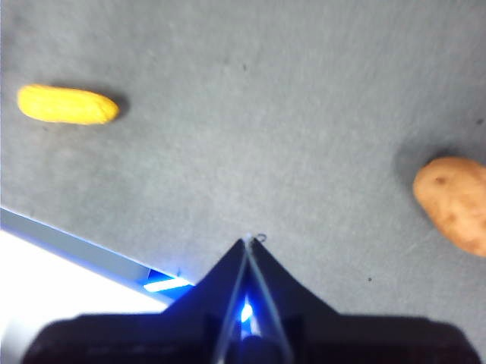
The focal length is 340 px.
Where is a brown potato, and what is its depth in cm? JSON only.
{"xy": [453, 202], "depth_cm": 28.4}
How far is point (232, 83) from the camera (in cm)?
39.8
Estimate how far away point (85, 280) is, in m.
0.43
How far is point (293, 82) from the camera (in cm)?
38.0
